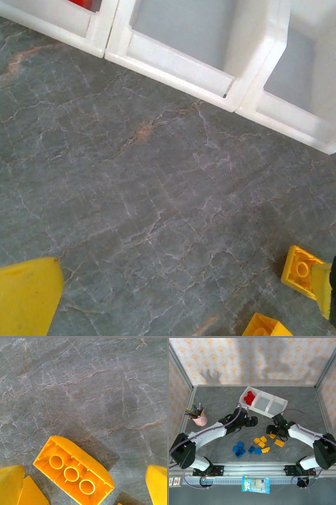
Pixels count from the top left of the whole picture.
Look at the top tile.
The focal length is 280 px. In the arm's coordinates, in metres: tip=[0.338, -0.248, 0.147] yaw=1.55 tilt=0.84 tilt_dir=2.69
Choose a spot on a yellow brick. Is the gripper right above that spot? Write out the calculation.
Yellow brick: pixel (303, 269)
Where the gripper would land: (123, 261)
Error right in the image ≈ 0.158 m
Error up in the image ≈ -0.011 m
Image right, in the arm's axes = (cos(yaw), sin(yaw)) = (cos(1.55), sin(1.55)) = (0.021, 1.000)
Image up, in the arm's axes = (-sin(yaw), cos(yaw)) = (-1.000, 0.021)
Move = error right * image right + error up * image up = 0.158 * (0.021, 1.000) + (-0.011) * (-1.000, 0.021) = (0.014, 0.158) m
Target = tip + move = (0.338, -0.248) + (0.014, 0.158) = (0.352, -0.090) m
Length of the move = sqrt(0.014^2 + 0.158^2) = 0.159 m
Lined up (within 0.02 m)? 0.159 >= 0.02, so no
